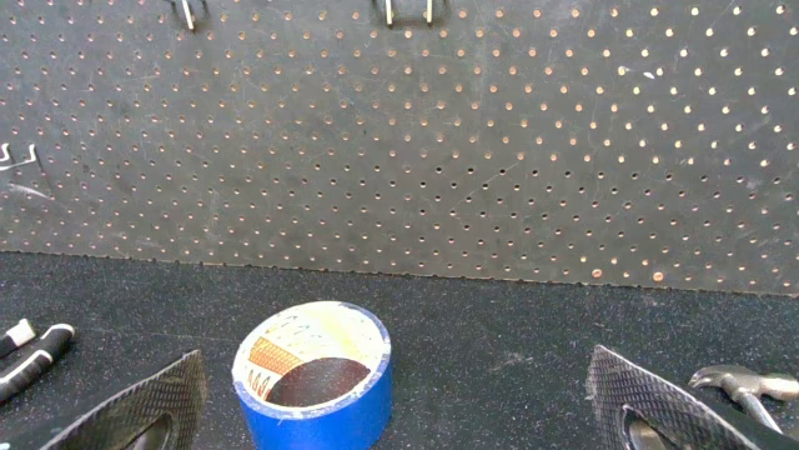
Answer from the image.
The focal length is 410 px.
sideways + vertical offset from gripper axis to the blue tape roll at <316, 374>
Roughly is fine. 2in left; 6in down
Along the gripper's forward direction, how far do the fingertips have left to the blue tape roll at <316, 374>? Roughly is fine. approx. 5in
